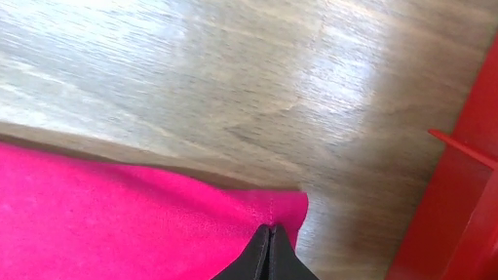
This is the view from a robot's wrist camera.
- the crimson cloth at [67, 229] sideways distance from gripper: left 8.8 cm
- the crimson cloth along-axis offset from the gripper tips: 0.9 cm
